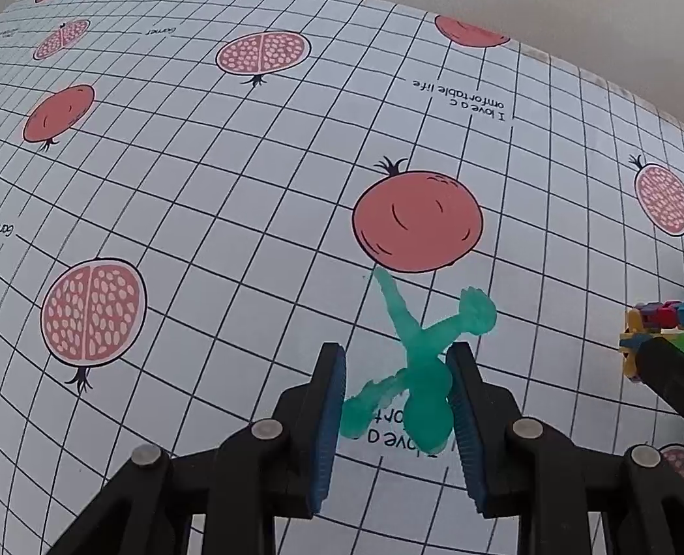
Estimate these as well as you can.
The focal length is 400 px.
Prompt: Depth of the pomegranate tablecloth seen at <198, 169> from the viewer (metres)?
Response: 0.219 m.

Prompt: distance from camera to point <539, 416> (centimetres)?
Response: 16.7 cm.

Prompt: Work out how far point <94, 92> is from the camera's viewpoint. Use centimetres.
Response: 24.9 cm.

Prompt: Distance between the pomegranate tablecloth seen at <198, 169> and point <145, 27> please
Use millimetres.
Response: 205 mm.

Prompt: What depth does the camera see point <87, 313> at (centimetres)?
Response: 18.2 cm.

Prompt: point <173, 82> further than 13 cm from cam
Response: Yes.

